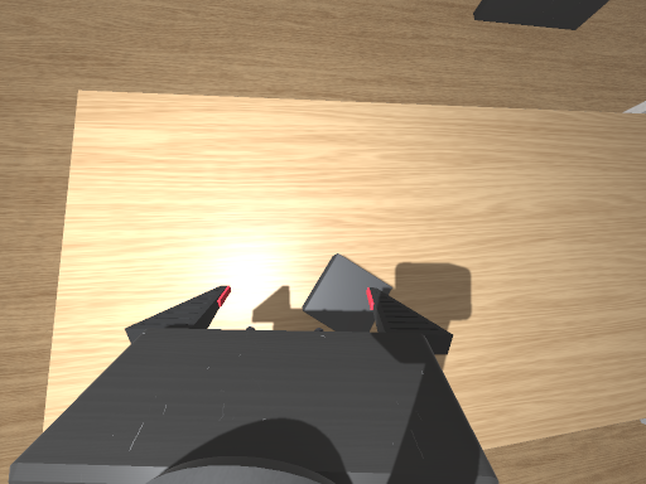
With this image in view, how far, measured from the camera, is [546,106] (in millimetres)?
1610

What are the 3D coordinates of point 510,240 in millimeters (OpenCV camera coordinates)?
(318, -3, 385)

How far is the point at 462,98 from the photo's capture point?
1522 millimetres

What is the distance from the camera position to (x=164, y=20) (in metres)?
1.33

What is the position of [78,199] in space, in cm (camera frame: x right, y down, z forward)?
(-33.0, -5.7, 30.7)

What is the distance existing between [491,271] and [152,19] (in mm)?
2071

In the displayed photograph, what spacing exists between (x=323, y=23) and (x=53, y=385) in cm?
201.5

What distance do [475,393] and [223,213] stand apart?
0.46 m

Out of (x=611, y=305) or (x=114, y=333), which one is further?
(x=611, y=305)

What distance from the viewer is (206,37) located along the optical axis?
134.4 cm

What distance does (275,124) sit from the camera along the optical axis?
362mm

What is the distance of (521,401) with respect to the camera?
34.4 centimetres

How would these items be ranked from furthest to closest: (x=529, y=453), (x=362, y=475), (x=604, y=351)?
(x=529, y=453) > (x=604, y=351) > (x=362, y=475)

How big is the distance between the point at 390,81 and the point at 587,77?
62.25 inches

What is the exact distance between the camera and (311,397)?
7.9 cm

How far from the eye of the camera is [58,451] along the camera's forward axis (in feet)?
0.21

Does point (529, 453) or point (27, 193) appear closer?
point (27, 193)
